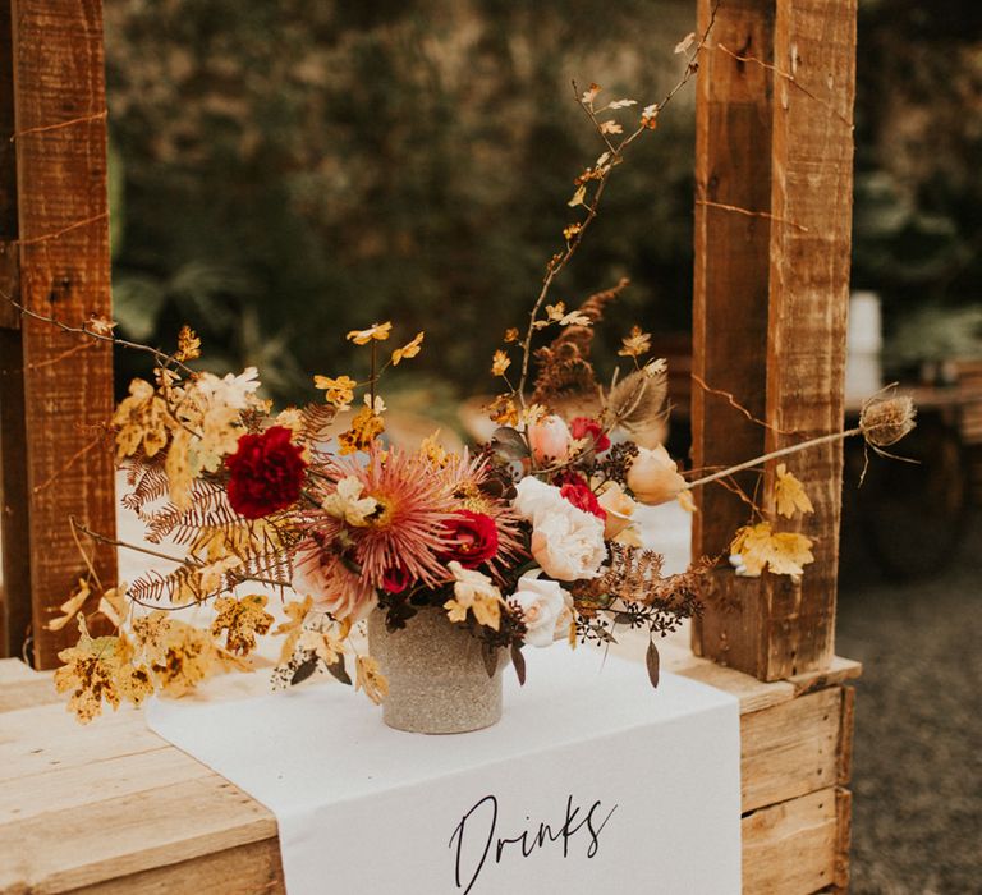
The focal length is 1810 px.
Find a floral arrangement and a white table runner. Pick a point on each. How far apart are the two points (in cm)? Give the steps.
Floral arrangement: at (403, 504), depth ≈ 156.4 cm
White table runner: at (491, 788), depth ≈ 164.7 cm
Gap across the image ≈ 27.1 cm
Depth gap = 164.7 - 156.4 = 8.3 cm
Distance = sqrt(gap across the image^2 + depth gap^2) = sqrt(27.1^2 + 8.3^2) = 28.3 cm
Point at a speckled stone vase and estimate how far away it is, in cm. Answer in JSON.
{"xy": [435, 675], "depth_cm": 167.4}
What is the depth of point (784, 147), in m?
1.904
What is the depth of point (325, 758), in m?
1.658
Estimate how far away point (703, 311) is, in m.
1.978
